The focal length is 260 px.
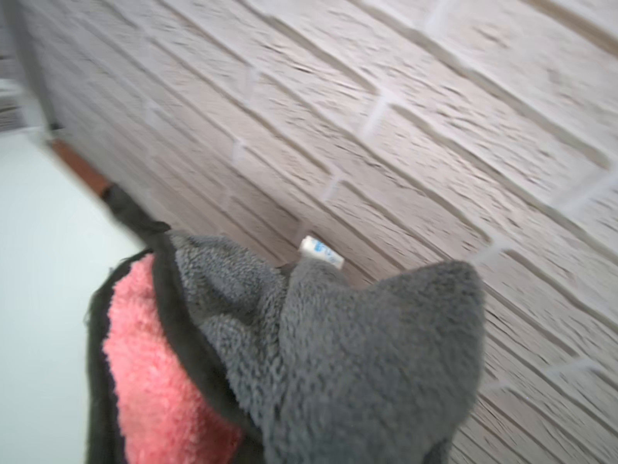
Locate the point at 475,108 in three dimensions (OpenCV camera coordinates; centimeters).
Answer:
(13.7, -9.5, 21.8)

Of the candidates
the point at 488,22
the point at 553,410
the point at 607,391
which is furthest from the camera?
the point at 553,410

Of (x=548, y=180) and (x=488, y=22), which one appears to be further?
(x=548, y=180)

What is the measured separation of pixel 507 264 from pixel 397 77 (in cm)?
20.7

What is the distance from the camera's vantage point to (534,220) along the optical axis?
245 millimetres

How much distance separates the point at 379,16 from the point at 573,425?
1.631 feet

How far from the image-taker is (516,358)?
325 mm

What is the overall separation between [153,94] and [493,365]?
568 mm

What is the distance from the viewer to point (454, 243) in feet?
0.946

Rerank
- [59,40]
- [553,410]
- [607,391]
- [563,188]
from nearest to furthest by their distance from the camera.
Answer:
[563,188]
[607,391]
[553,410]
[59,40]

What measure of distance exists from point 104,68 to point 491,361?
65.8 centimetres

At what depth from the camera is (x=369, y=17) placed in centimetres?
21.0

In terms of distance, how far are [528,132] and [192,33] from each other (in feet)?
1.099

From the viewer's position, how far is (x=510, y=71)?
198 mm

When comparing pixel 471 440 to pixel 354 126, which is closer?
pixel 354 126

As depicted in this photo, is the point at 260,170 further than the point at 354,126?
Yes

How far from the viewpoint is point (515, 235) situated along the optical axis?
25.9cm

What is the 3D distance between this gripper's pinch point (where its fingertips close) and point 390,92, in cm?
22.9

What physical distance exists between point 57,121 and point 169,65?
39.1 cm

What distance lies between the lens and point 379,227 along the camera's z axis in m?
0.317

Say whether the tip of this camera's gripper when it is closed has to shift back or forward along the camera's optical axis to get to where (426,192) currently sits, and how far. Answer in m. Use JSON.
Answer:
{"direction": "forward", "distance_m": 0.177}

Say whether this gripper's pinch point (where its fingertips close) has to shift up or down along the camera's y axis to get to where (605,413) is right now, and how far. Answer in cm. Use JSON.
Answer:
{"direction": "down", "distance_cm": 14.8}

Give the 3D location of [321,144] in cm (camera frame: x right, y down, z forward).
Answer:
(1.3, -9.0, 28.7)

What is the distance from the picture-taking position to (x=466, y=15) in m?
0.190

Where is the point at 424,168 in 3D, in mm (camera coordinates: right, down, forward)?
(114, -59, 260)

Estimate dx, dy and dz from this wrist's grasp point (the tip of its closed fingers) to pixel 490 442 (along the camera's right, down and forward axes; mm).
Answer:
(288, 259, 325)

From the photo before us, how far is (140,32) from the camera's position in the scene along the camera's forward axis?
308mm
